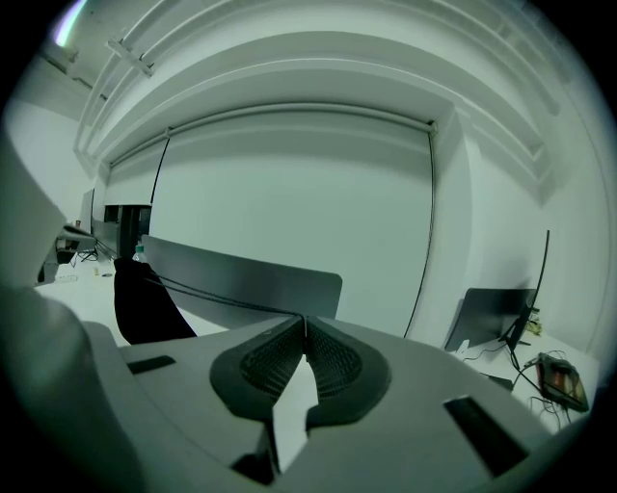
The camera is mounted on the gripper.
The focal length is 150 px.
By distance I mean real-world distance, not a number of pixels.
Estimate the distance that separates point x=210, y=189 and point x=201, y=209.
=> about 11.8 centimeters
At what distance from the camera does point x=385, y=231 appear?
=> about 57.4 centimeters
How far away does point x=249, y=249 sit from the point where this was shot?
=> about 64.6 centimeters
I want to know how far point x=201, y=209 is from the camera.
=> about 67.2 centimeters
